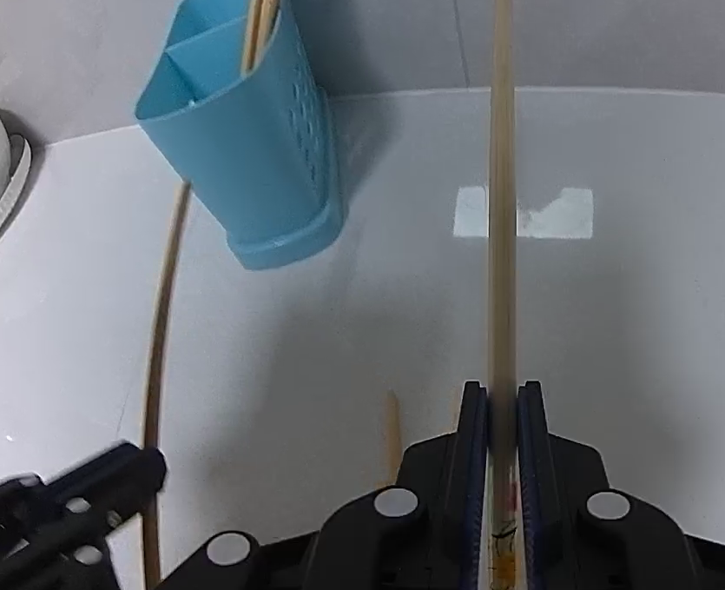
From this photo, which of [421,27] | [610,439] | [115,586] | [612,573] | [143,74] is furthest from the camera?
[143,74]

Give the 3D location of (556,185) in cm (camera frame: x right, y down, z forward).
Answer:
(12.0, -6.9, 31.2)

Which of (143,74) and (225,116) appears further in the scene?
(143,74)

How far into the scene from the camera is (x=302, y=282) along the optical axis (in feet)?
1.092

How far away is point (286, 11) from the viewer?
28.8 centimetres

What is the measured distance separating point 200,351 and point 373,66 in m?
0.236

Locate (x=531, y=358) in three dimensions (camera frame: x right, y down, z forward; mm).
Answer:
(86, 33, 263)

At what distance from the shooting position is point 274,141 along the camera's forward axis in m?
0.270

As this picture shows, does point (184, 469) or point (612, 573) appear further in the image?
point (184, 469)

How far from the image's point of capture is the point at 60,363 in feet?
1.208

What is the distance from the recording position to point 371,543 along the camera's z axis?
0.241 feet

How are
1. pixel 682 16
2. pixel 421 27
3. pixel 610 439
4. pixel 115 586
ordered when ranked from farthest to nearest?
pixel 421 27 > pixel 682 16 > pixel 610 439 > pixel 115 586

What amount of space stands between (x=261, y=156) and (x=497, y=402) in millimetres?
198

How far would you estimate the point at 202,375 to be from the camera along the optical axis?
32.1 cm

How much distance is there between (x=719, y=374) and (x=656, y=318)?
1.81 inches

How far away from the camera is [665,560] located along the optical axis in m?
0.059

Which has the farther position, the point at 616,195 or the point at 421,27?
the point at 421,27

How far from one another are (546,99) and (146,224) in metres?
0.326

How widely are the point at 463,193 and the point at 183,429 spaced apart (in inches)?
9.00

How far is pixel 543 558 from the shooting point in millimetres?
70

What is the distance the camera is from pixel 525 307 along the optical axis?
0.279 meters

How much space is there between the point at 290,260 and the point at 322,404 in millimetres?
99

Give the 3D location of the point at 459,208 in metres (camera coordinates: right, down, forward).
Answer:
(0.060, -0.054, 0.326)
